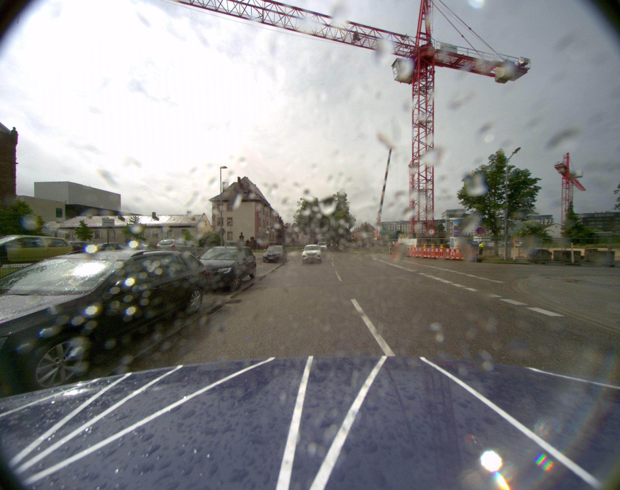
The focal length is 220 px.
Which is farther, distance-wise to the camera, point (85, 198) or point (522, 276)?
point (85, 198)

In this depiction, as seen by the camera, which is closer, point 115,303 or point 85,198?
point 115,303

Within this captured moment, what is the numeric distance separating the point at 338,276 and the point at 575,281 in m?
10.1

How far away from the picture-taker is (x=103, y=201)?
3137 inches

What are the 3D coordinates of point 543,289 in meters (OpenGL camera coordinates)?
(7.77, -1.41, -7.27)

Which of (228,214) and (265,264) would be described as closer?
(265,264)

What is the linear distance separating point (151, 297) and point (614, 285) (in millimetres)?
14694

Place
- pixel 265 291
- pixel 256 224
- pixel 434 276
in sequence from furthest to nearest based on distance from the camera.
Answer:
pixel 256 224 → pixel 434 276 → pixel 265 291

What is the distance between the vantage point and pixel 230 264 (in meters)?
7.89

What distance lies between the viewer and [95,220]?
54.8 meters

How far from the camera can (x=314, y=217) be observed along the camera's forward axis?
47712mm

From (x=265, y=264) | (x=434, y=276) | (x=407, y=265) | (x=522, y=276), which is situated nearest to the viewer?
(x=434, y=276)

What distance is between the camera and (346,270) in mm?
12934

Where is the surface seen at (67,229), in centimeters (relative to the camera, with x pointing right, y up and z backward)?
(-5959, 443, -5326)

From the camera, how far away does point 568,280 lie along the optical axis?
9548 millimetres

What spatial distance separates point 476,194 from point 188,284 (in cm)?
2232

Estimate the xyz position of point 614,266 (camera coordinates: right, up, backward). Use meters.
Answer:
(21.86, -1.37, -15.69)

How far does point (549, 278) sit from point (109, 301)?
15.9 meters

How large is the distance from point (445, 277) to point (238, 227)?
155 ft

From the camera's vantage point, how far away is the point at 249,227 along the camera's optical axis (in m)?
50.6

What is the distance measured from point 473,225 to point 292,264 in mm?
17545

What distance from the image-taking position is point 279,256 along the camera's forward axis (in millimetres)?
18519

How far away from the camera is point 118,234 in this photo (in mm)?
52445
